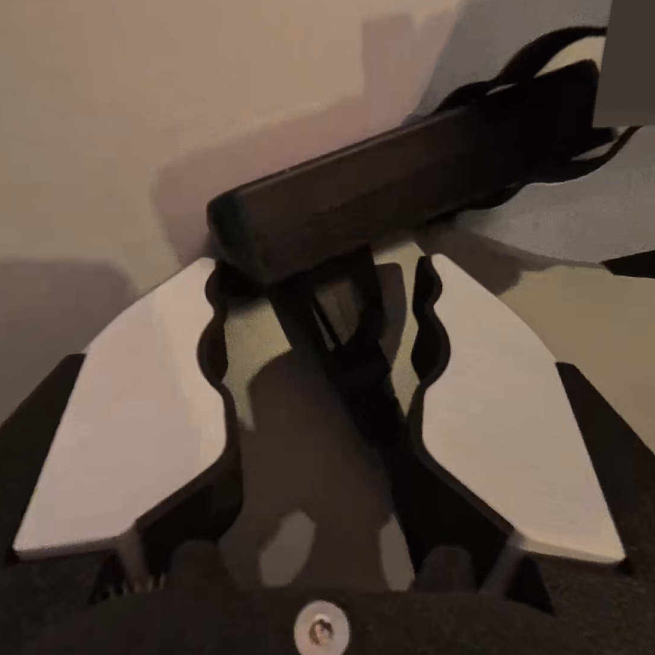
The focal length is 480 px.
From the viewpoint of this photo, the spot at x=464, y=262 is 16.3 cm away.
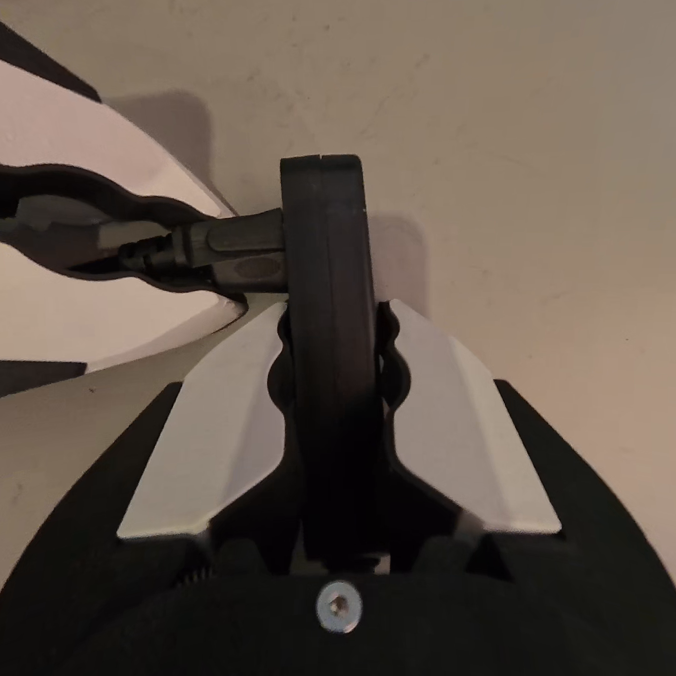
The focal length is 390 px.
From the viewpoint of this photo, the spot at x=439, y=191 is 15.0 cm away.
